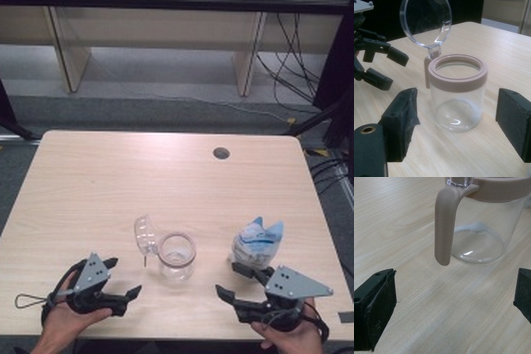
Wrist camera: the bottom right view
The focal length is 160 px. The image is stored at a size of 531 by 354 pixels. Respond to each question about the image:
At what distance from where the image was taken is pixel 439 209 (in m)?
0.116

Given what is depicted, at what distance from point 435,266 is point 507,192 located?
100mm

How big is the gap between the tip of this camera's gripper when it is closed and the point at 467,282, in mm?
58

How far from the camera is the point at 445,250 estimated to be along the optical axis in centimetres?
13.9

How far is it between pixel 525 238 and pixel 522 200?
9.3cm

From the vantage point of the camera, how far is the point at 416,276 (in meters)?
0.171

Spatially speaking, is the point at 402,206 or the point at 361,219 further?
the point at 402,206

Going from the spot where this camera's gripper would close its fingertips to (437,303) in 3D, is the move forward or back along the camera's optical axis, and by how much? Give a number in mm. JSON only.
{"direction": "forward", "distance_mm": 38}

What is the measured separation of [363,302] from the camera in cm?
6.4

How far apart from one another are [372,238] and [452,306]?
142 millimetres

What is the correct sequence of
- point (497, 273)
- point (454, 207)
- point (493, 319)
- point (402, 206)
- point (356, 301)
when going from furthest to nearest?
point (402, 206), point (497, 273), point (493, 319), point (454, 207), point (356, 301)

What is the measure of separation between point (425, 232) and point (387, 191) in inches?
6.03

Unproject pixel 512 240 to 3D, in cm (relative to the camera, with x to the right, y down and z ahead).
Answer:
(9.4, -3.4, 21.2)

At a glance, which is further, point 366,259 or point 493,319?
point 366,259

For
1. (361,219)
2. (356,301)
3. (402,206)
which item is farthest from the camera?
(402,206)

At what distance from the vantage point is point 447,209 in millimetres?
114

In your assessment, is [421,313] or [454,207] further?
[421,313]

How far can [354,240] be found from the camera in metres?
0.210

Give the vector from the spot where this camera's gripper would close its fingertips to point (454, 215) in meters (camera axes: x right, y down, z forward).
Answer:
(-0.002, -0.043, 0.004)

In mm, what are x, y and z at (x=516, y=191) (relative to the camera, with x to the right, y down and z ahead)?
(56, -57, 121)

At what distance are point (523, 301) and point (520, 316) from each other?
71 millimetres

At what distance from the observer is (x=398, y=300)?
0.152 m

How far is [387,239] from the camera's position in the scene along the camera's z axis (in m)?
0.212

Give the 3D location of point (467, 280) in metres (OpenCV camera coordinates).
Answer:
(0.027, 0.016, 0.168)

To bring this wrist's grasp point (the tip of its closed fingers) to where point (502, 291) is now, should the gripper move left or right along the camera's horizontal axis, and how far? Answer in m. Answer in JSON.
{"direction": "right", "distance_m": 0.049}

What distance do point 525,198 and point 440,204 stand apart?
7.6 centimetres

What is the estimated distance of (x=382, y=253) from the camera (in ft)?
0.633
